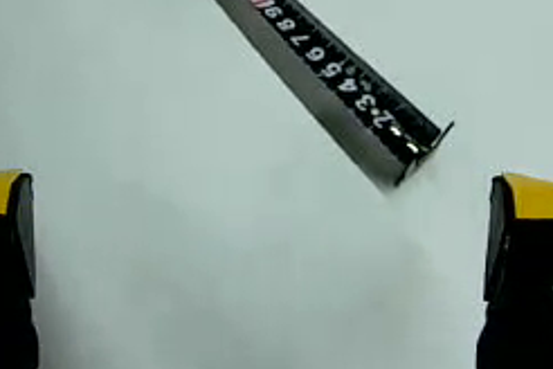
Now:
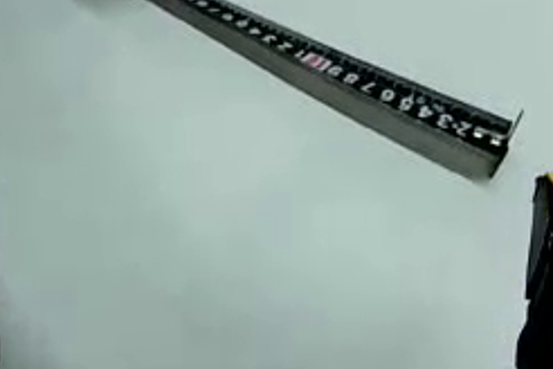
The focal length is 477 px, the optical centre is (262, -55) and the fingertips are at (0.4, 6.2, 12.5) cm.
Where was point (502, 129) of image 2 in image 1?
[426, 135]
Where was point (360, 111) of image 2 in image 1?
[283, 63]
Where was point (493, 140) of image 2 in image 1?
[410, 144]
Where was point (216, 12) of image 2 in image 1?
out of view
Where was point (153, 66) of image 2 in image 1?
out of view
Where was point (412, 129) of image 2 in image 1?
[329, 99]
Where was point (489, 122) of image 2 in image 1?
[414, 121]
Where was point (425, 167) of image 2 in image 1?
[328, 147]
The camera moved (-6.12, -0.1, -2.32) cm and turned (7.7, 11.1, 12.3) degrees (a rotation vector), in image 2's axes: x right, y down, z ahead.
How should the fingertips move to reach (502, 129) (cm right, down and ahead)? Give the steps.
Same point in image 1: (426, 135)
Lens distortion: too large to triangulate
Estimated depth ≈ 18.4 cm
Right of the camera ≈ 10.8 cm
Down from the camera ≈ 8.3 cm
Offset = (right, down, depth) − fingertips = (10.8, 8.3, 18.4) − (0.4, 6.2, 12.5) = (10.4, 2.1, 5.9) cm
Would the fingertips close on that exact spot? no
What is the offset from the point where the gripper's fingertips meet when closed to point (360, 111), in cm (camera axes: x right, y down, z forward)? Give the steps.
Same point in image 1: (283, 63)
Lens distortion: large, but it mostly cancels out here
Corrected for the turn = (283, 63) rotated by (-7.7, -11.1, -12.3) degrees = (223, 137)
Disparity in x = 223 − 360 = -137 px
Pixels from centre = 223 − 262 = -39 px
Depth = (focal length × move right − pixels from centre × move ahead) / disparity = (477 × (-6.12) − (-39) × (-2.32)) / (-137) = (-2919.24 − 90.48) / (-137) = -3009.72 / (-137) = 22.0 cm
Right of the camera ≈ 4.8 cm
Down from the camera ≈ 8.1 cm
Offset = (right, down, depth) − fingertips = (4.8, 8.1, 22.0) − (0.4, 6.2, 12.5) = (4.4, 1.9, 9.5) cm
Would the fingertips close on that exact spot? no
